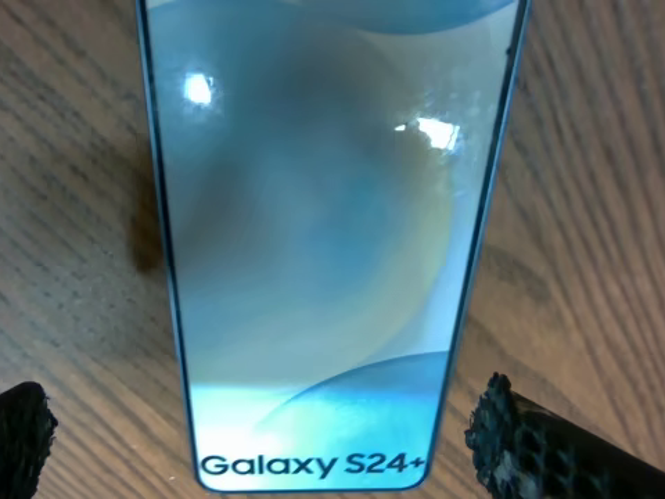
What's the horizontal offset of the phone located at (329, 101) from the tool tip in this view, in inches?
right: 0.5 inches
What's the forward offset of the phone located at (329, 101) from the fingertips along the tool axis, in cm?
2.7 centimetres
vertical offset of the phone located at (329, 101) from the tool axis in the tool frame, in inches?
up: 2.3 inches
